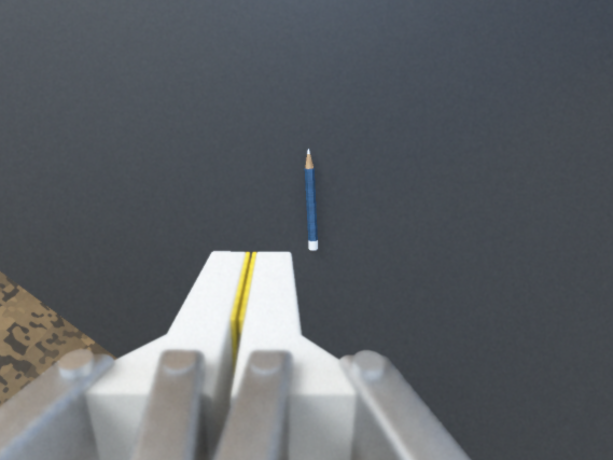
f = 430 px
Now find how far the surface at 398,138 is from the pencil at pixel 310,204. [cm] Approx. 9.7 centimeters
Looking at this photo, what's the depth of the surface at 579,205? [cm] Approx. 40.7 centimeters
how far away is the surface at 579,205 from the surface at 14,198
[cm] Approx. 52.3 centimeters
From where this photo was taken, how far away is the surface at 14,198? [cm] Approx. 38.3 centimeters
